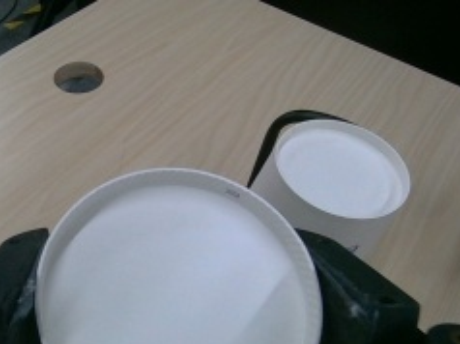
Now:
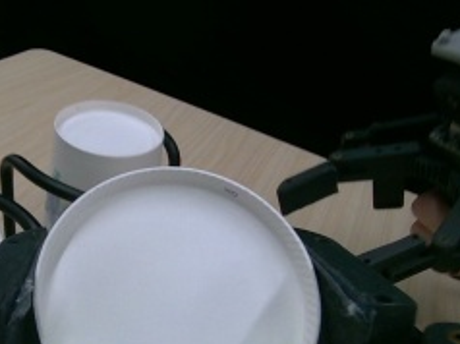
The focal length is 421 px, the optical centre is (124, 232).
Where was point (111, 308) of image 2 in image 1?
moved
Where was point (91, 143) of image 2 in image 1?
[324, 191]
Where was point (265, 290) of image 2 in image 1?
moved
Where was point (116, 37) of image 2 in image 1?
out of view
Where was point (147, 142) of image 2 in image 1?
[391, 187]
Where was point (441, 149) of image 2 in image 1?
out of view
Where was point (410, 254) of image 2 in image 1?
out of view
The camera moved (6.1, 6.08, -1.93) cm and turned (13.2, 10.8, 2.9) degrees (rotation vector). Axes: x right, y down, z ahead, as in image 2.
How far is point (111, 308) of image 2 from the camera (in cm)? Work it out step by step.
Same point in image 1: it moved, so can't triangulate
Depth ≈ 7.9 cm
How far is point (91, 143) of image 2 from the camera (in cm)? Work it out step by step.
Same point in image 1: (324, 191)
Lens distortion: small
Corrected for the turn = (324, 191) rotated by (-13.2, -10.8, -2.9) degrees = (234, 281)
Shift in x = 234 − 91 = 143 px
Pixels from centre = 234 − 124 = 110 px
Depth = (focal length × move right − pixels from centre × move ahead) / shift = (421 × 6.1 − 110 × (-1.93)) / 143 = (2568.1 − (-212.3)) / 143 = 2780.4 / 143 = 19.4 cm
